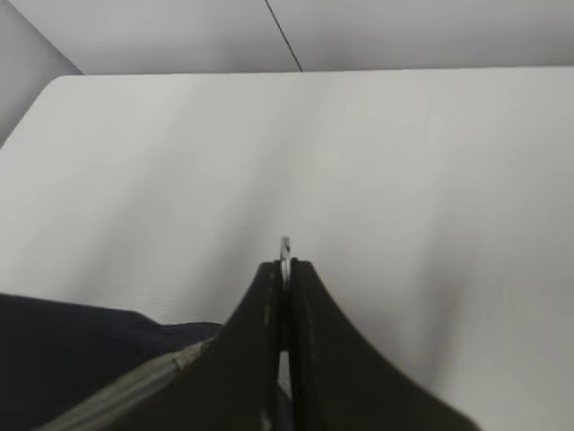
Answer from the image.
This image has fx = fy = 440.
Query: Tell me how much more distant the spot at pixel (x=366, y=104) is than the spot at pixel (x=436, y=238). Measure in cm. Leave out the unit.
Result: 8.9
Query: Checking: how far is the spot at pixel (x=529, y=62) from my camera right now? Measure in cm. Leave out the unit.
Result: 36.2
Query: When you look at this photo, can you tell me which of the two, the spot at pixel (x=125, y=78) or the spot at pixel (x=415, y=189), is positioned farther away from the camera that took it?
Result: spot at pixel (x=125, y=78)
Query: I'd like the distance from the camera to the spot at pixel (x=305, y=120). Measure in cm. Leave out the unit.
Result: 41.1
Query: From this vantage point, how far off is the spot at pixel (x=248, y=273)? Measure in cm. Leave out the unit.
Result: 35.1
